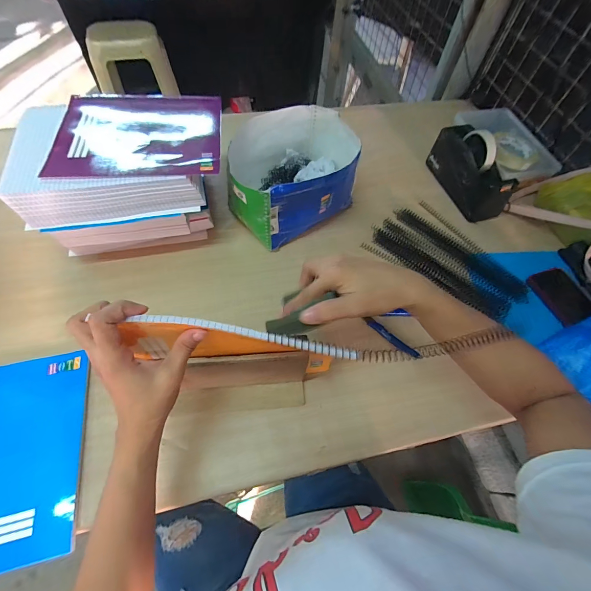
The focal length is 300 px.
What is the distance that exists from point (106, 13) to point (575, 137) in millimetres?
2410

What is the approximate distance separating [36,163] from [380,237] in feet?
1.981

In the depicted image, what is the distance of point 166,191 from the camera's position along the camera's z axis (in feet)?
1.549

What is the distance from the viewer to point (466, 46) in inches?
35.18

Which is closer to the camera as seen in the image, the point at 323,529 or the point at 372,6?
the point at 323,529

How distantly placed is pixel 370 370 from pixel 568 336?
1.046 ft

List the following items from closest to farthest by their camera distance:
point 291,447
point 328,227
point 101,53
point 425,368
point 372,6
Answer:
point 291,447 < point 425,368 < point 328,227 < point 372,6 < point 101,53

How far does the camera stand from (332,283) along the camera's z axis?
32.3 centimetres

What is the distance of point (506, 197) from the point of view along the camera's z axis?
2.113ft

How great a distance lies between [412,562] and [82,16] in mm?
2690

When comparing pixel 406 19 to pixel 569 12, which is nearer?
pixel 569 12

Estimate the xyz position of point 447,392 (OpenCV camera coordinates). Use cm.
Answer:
(23.9, 15.3, 47.7)

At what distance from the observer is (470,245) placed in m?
0.647

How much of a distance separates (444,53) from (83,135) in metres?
1.080

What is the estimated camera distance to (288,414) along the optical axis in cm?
45.8

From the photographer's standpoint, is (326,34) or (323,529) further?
(326,34)

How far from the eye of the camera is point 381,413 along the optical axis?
1.613ft

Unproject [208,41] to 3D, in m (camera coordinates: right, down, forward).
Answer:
(-0.627, -1.840, 2.194)

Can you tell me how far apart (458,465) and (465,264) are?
103.6 cm

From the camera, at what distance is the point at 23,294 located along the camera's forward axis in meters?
0.548

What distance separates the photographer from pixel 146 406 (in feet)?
0.935

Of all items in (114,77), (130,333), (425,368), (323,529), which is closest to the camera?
(323,529)

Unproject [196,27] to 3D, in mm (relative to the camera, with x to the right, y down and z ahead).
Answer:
(-691, -1859, 2106)
